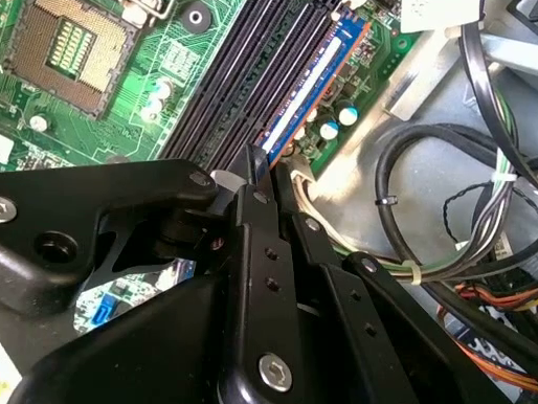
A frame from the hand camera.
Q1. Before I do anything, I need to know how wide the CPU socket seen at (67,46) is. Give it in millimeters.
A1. Close to 42 millimeters.

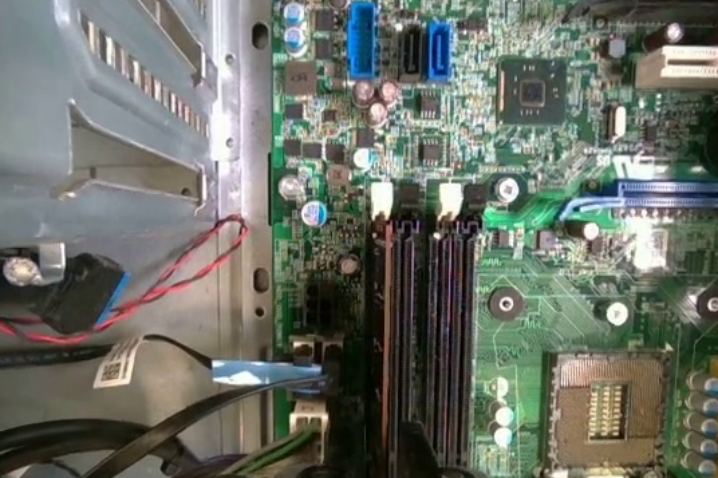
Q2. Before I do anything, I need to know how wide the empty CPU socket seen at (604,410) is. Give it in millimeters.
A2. Close to 41 millimeters.

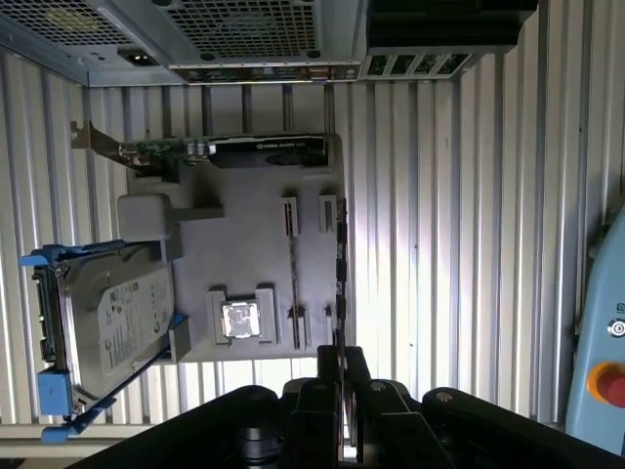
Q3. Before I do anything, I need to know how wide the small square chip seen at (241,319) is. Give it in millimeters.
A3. Close to 36 millimeters.

